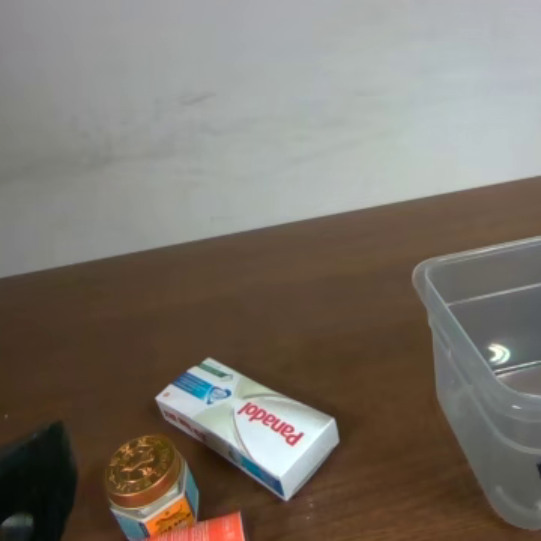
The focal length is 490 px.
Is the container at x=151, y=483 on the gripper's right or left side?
left
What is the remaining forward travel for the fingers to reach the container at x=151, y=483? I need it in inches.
~4 inches
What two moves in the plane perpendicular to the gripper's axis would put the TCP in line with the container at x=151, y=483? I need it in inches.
3 inches left and 5 inches down
